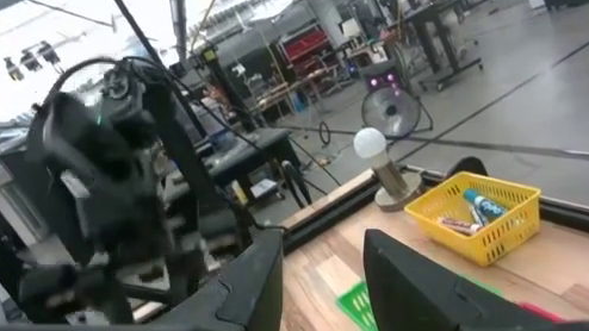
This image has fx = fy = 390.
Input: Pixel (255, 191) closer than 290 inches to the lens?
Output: Yep.
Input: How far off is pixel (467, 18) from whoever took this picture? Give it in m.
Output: Roughly 4.582 metres from the viewpoint.
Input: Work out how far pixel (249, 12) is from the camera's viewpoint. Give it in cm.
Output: Close to 426.0 centimetres.
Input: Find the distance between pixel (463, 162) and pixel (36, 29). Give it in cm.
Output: approx 441.4 centimetres
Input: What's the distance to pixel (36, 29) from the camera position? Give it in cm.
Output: That's 376.5 centimetres.
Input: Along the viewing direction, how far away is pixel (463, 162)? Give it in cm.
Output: 67.0 centimetres.
